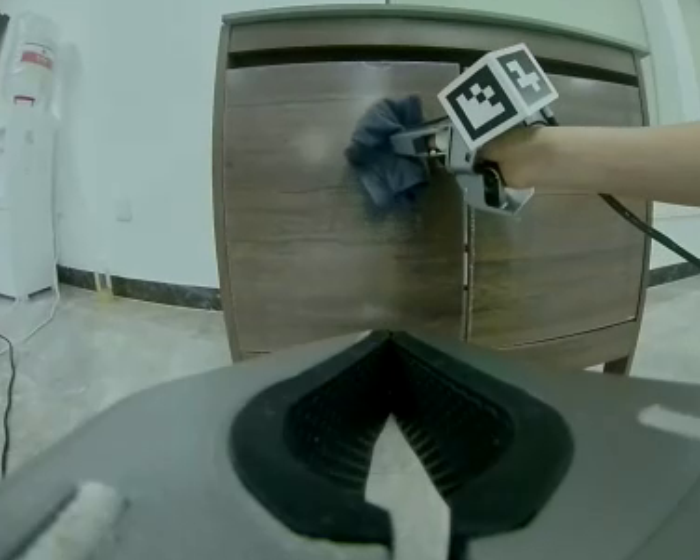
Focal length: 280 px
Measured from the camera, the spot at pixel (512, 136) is 21.3 cm away.
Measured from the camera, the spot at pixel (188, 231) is 97.0 cm away.
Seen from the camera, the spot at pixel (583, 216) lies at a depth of 35.4 cm.
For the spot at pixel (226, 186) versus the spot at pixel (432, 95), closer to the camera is the spot at pixel (432, 95).
